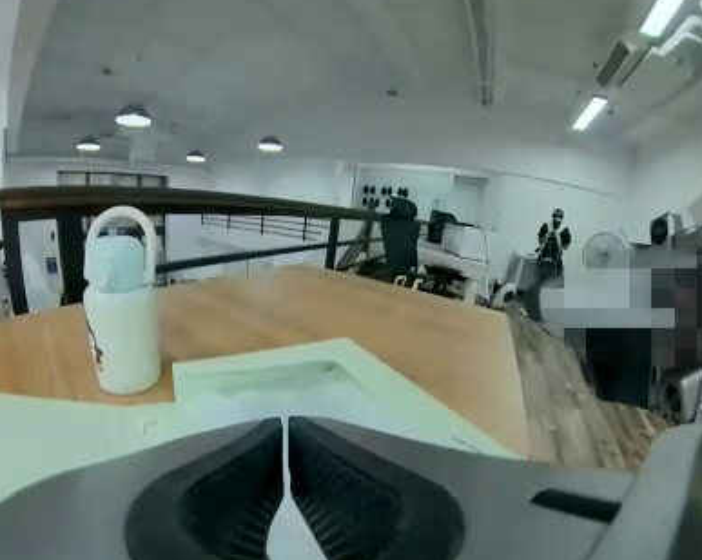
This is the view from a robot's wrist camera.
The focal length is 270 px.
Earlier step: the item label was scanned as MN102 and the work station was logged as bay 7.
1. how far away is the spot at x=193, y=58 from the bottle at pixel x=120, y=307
464.0 centimeters.
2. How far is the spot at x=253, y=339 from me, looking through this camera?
44.6 centimeters.
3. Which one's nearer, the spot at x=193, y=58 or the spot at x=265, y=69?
The spot at x=193, y=58.
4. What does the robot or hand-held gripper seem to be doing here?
Handling items on a tabletop.
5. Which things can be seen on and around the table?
A pale bottle with a loop handle and a light green tray-like item are on the table, with a railing, ceiling lamps, a fan and a person beyond.
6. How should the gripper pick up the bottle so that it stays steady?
Grip its body from the sides, keeping it upright.
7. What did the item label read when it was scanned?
MN102
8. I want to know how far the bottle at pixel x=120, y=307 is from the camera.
21.8 centimeters.
